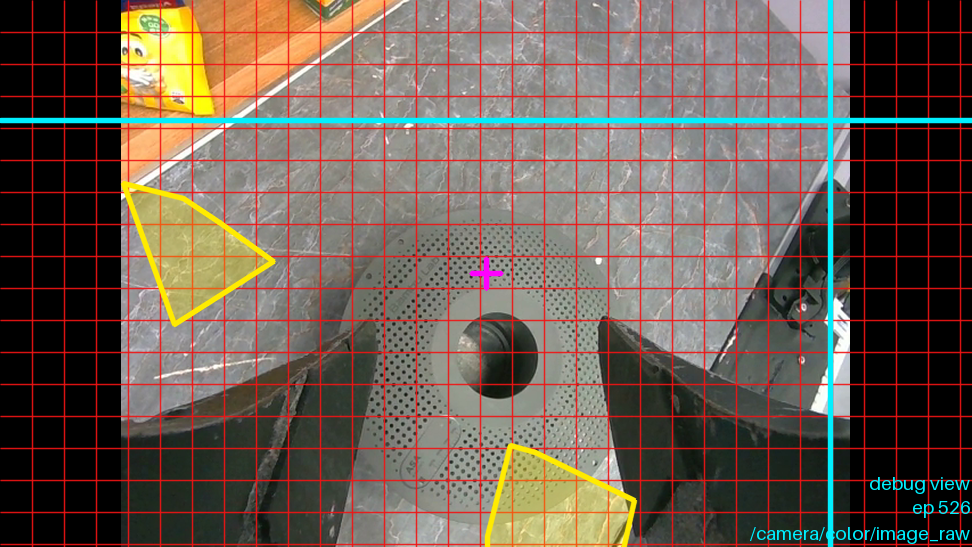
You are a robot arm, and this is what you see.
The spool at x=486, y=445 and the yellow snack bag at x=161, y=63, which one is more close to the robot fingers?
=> the spool
